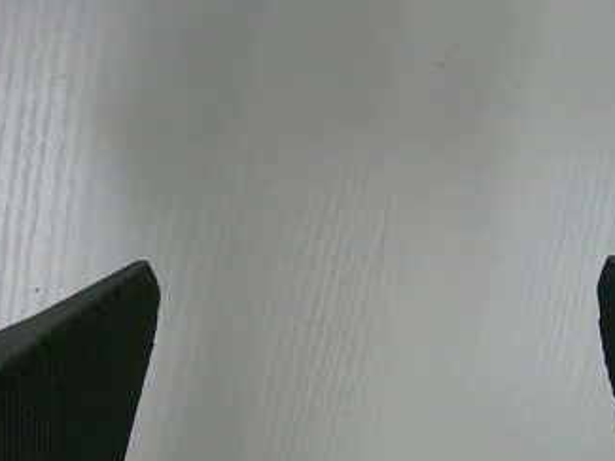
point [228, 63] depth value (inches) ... 11
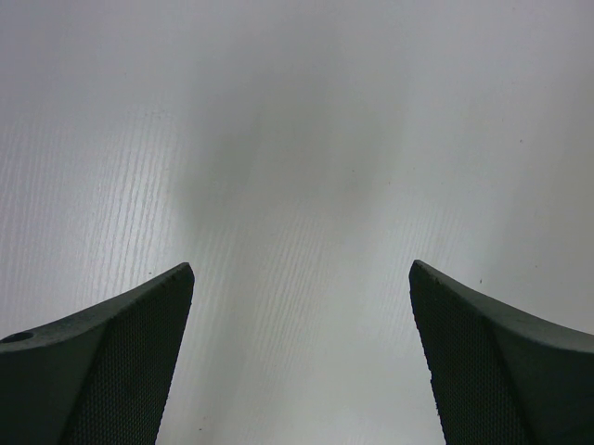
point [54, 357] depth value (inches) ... 3
